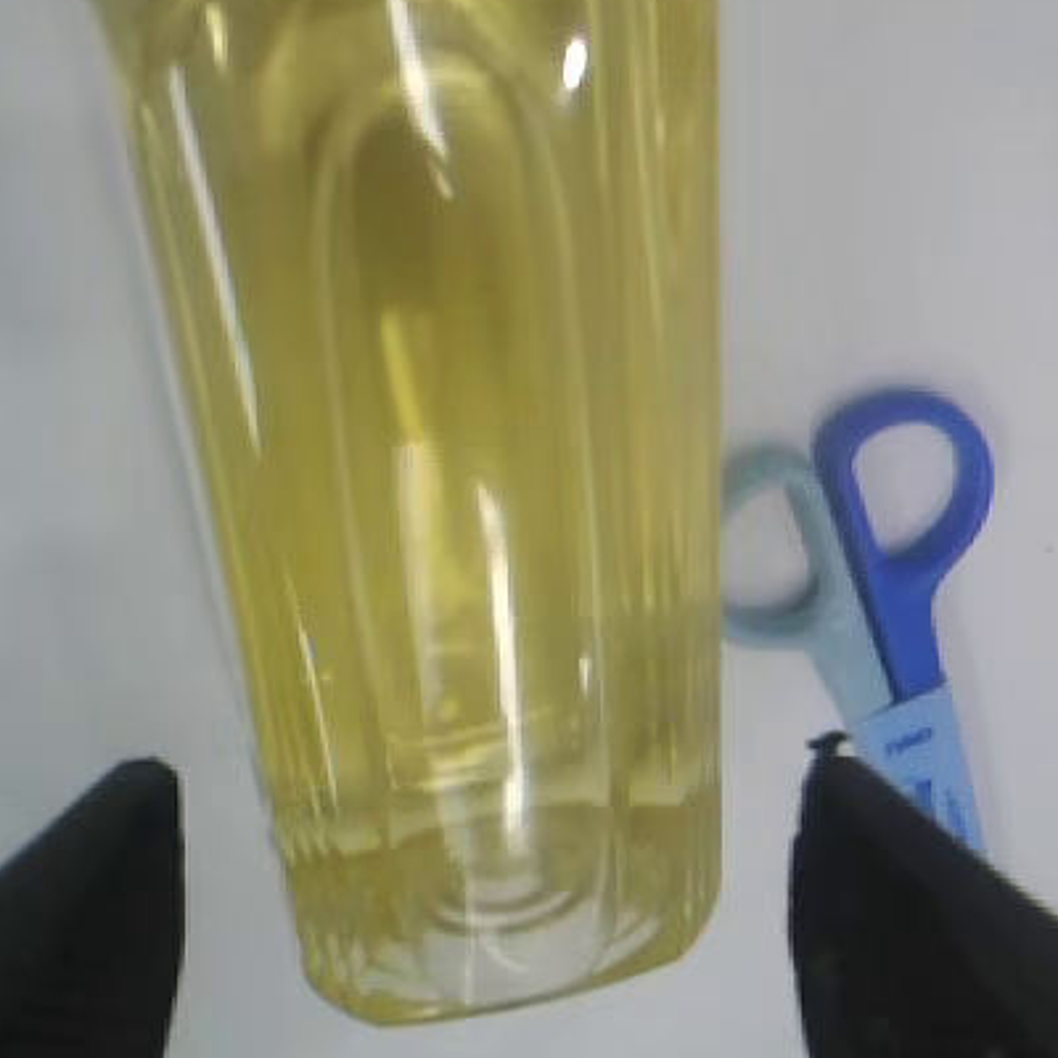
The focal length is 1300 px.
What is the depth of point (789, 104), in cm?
18.1
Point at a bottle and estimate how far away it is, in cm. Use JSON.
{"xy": [427, 136], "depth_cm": 17.0}
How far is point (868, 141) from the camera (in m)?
0.185
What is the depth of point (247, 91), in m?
0.164
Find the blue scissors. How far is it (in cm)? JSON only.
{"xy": [863, 620], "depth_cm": 21.8}
